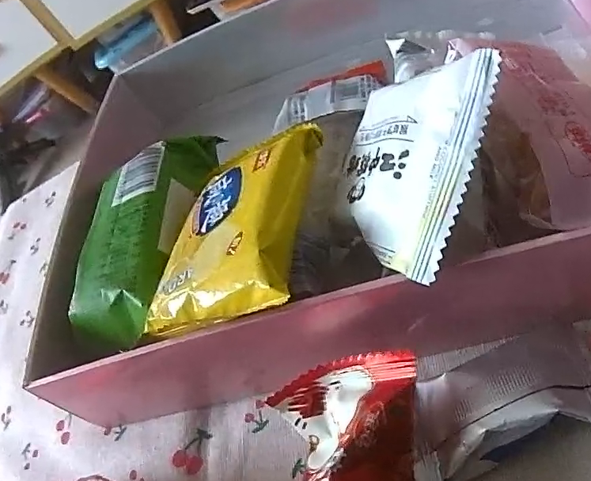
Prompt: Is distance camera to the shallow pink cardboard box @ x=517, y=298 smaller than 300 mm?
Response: yes

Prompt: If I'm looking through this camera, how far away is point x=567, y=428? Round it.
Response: 6 in

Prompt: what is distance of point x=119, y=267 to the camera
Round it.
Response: 8 in

